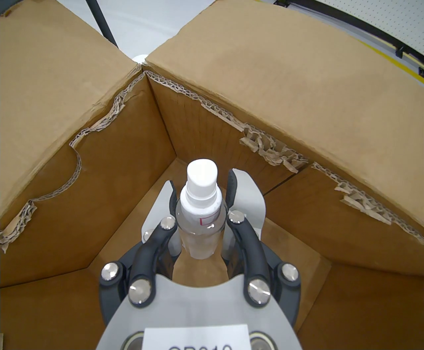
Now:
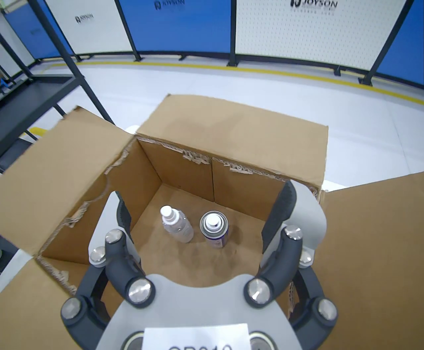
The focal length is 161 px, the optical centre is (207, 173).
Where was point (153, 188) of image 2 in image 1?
[163, 163]
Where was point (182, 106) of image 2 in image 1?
[250, 25]
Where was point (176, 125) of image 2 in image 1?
[235, 62]
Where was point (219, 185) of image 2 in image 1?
[278, 194]
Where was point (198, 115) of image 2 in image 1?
[285, 50]
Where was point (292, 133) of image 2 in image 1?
out of view
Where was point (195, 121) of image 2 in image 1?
[280, 63]
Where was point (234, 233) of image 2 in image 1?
hidden
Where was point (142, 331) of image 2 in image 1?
on the gripper
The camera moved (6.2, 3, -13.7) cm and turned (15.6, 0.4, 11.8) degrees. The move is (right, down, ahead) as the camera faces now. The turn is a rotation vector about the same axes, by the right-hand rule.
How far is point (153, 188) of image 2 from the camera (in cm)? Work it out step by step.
Same point in image 1: (163, 163)
Lens distortion: small
With the camera's turn undone = (163, 163) rotated by (-15.6, -0.4, -11.8) degrees = (164, 217)
Shift in y = 217 - 188 = 29 px
Pixels from centre = 217 - 173 = 44 px
Depth = (focal length · move down - pixels from centre · move ahead) / shift = (161 · 3 - 44 · (-13.7)) / 29 = (483 - (-602.8)) / 29 = 1085.8 / 29 = 37.4 cm
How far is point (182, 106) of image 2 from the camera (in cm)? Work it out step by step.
Same point in image 1: (250, 25)
Lens distortion: too large to triangulate
Estimated depth ≈ 30.6 cm
